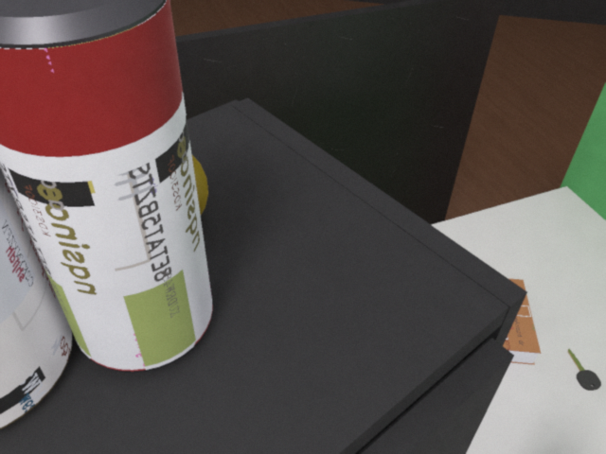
* **the key @ column 585, row 375 depth from viewpoint:** 73 centimeters
* **the point at column 141, row 81 depth value:** 14 centimeters
* **far object the point at column 154, row 292 vs the point at column 429, row 383:** The point at column 429, row 383
